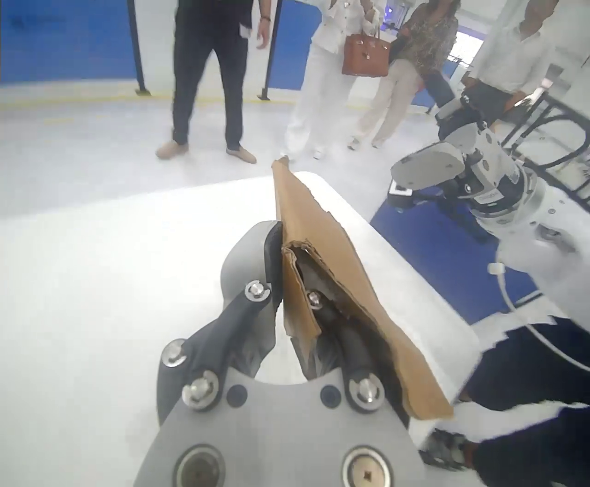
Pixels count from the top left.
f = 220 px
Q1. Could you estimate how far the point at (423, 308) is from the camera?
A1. 43.2 cm

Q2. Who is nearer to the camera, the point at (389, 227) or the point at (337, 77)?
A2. the point at (389, 227)

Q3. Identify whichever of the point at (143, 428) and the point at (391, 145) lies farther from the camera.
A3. the point at (391, 145)

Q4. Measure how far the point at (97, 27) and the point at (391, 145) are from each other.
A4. 351.5 cm

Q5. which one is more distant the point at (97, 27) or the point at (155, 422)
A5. the point at (97, 27)

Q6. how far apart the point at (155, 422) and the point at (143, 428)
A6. 1.3 cm

